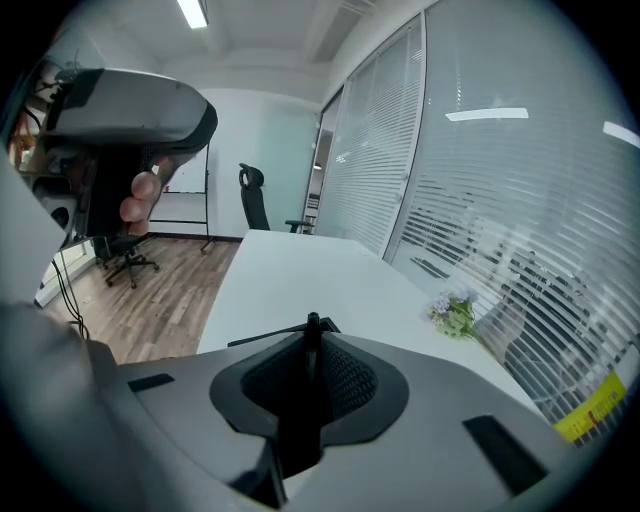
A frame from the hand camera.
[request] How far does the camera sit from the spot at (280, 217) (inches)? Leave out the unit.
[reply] 91.1
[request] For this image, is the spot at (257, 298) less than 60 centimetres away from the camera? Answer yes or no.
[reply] yes
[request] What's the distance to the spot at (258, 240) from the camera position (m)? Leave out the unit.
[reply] 0.572
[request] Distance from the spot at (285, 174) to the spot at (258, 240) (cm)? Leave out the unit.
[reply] 186.8
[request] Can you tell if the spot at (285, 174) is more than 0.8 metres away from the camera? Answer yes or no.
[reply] yes
